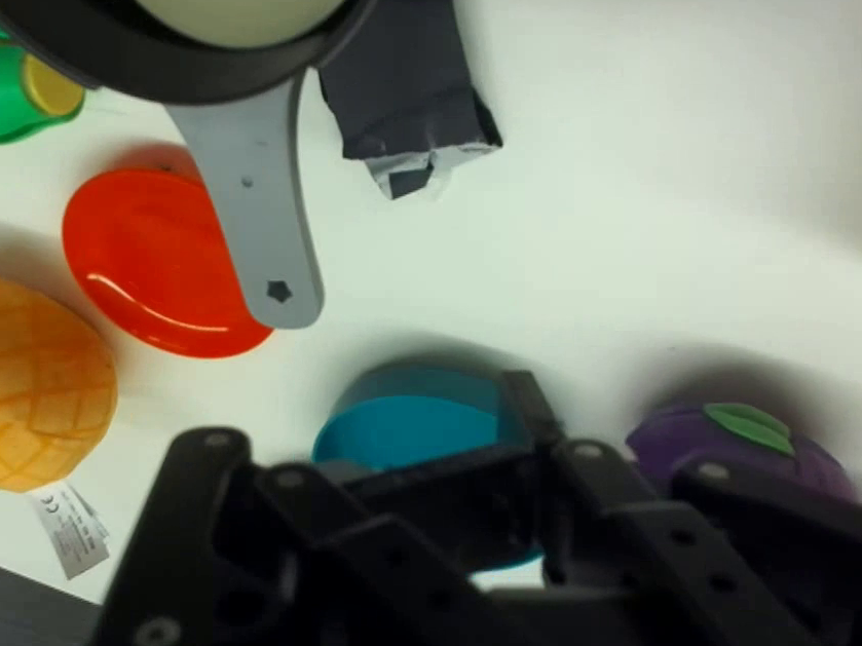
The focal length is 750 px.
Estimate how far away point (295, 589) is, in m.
0.098
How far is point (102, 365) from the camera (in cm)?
34.1
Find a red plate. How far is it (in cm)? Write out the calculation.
Location: (145, 261)
Opposite edges: (109, 170), (198, 358)
Size in the image = √((198 - 109)² + (358 - 170)²) = 208 px
Real size ≈ 9.0 cm
Distance from the camera = focal length × real size / size in the image = 750 × 9.0 / 208 = 32.5 cm
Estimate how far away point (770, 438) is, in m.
0.257
